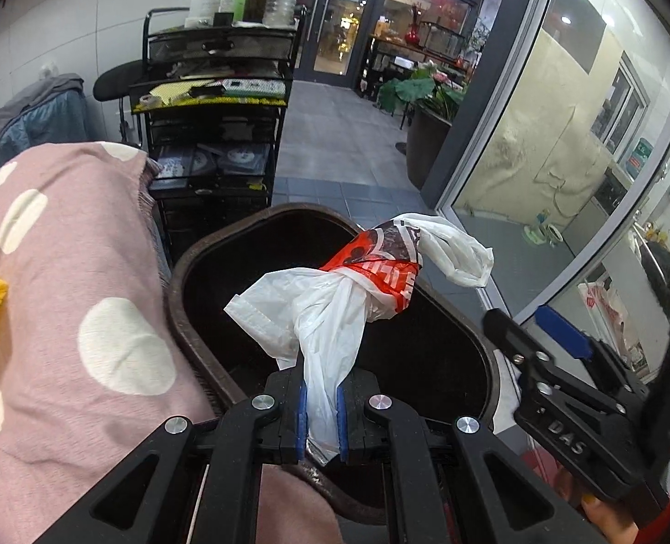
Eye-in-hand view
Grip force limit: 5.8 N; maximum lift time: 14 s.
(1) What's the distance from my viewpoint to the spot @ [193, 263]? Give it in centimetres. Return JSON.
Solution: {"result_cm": 22.3}
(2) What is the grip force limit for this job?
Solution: The grip force limit is 5.8 N.
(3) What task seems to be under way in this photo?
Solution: Putting a plastic bag into a bin
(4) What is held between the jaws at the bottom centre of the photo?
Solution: The jaws are holding a white plastic bag with red and black printing.
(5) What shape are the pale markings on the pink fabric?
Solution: They are round spots, like large polka dots.
